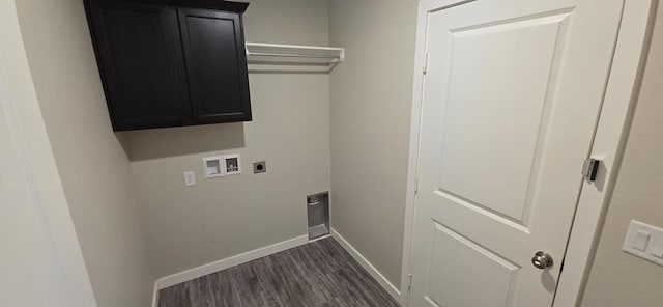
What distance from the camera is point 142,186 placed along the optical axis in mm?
1954

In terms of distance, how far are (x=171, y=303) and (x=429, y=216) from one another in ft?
6.89

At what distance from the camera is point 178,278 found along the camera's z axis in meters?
2.24

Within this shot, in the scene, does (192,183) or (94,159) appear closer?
(94,159)

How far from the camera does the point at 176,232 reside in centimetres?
216

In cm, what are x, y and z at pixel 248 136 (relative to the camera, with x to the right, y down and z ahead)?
(-73, -15, 227)

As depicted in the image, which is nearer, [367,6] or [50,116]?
[50,116]

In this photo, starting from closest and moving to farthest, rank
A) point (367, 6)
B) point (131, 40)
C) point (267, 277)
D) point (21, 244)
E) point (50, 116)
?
1. point (21, 244)
2. point (50, 116)
3. point (131, 40)
4. point (367, 6)
5. point (267, 277)

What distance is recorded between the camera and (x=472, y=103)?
127 centimetres

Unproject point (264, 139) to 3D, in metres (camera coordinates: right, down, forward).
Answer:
(-0.61, -0.13, 2.35)

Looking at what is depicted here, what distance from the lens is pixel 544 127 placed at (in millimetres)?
1040

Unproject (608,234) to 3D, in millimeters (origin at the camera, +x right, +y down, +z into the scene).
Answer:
(988, 290, 920)

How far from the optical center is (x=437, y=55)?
4.62ft

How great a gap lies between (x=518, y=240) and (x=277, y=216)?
2.01 metres

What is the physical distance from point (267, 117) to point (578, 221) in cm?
210

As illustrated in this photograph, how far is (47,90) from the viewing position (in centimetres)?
84

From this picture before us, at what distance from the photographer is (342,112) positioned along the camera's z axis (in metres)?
2.39

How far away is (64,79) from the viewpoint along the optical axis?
1.00m

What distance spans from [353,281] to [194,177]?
1630 mm

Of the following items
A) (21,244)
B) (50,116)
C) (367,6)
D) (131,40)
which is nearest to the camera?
(21,244)

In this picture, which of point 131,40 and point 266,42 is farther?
point 266,42

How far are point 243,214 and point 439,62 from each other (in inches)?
80.2

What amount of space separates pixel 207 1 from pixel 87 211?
1360 mm
